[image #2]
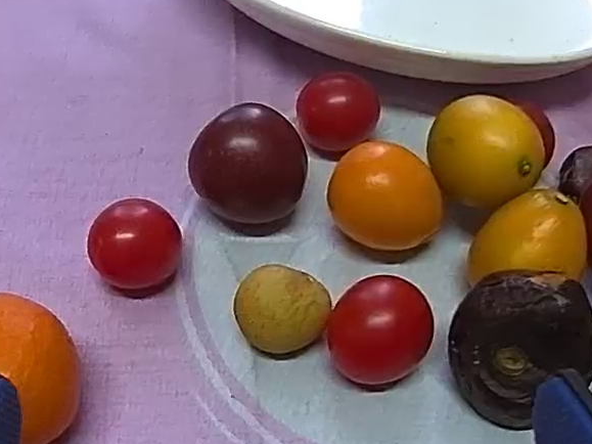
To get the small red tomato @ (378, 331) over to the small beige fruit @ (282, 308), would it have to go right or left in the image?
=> left
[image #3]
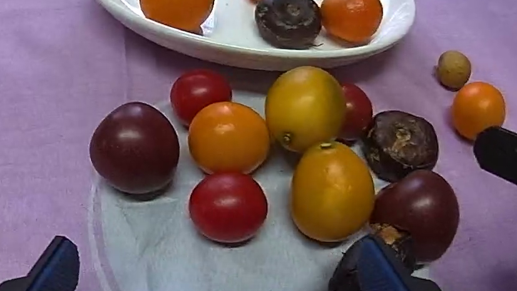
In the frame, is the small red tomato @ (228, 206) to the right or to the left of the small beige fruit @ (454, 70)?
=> left
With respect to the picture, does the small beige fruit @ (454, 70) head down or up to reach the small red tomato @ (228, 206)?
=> down
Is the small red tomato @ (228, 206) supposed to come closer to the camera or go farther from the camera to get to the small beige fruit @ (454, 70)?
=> farther
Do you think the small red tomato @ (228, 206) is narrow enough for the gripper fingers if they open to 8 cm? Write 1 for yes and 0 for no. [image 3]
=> 1
